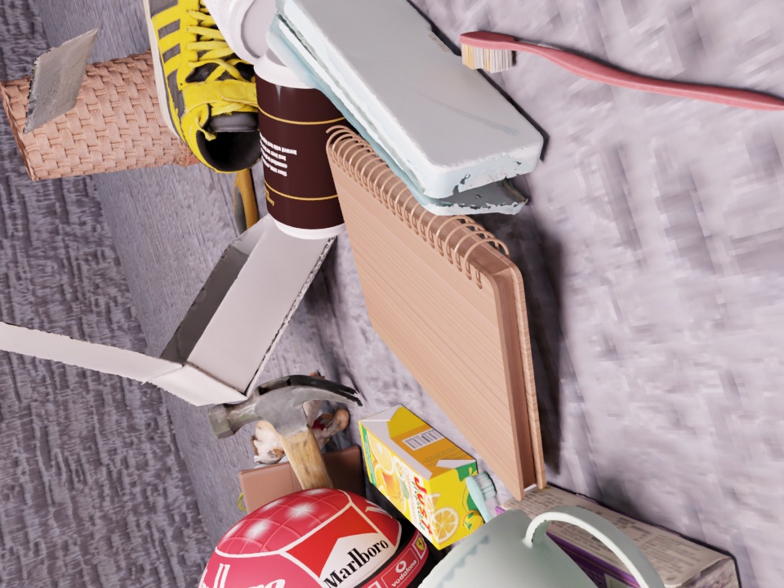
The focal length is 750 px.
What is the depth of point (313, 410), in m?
0.74
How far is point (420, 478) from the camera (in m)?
0.56
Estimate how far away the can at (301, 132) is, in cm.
53.8
